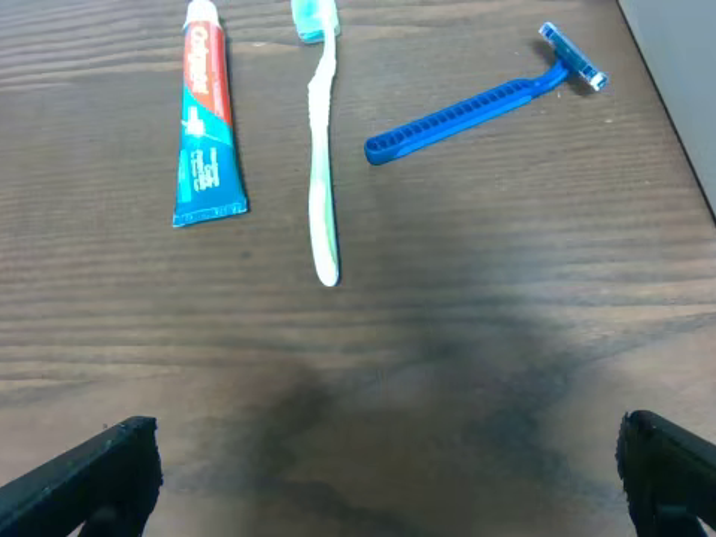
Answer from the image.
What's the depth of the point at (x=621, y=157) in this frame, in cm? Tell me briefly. 20.8 centimeters, roughly.
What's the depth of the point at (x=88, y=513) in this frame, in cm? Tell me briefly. 8.1 centimeters, roughly.
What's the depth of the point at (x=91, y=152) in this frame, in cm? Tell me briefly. 25.9 centimeters, roughly.
